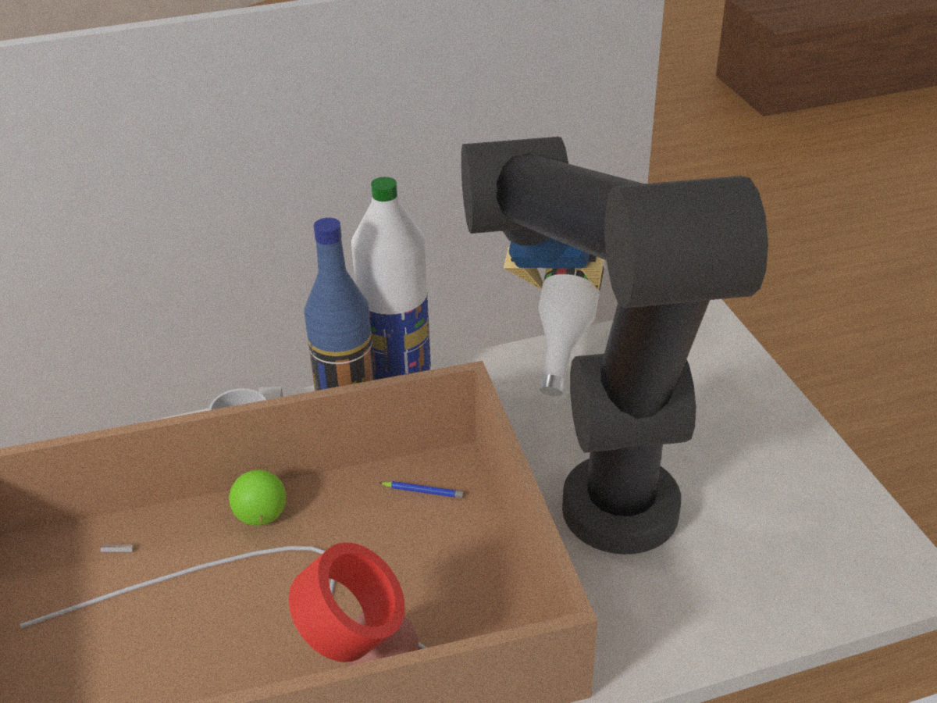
How far away does the bottle at <393, 283> sit from the point where this was shot?
(A) 2.6 m (B) 1.3 m (C) 0.7 m (D) 0.4 m
B
What's the depth of the spot at pixel <42, 544> in this frame?
(A) 6.3 m (B) 3.7 m (C) 2.2 m (D) 1.3 m
D
Let me know the depth of the spot at pixel <583, 541>.
(A) 2.5 m (B) 1.3 m (C) 5.1 m (D) 10.1 m
B
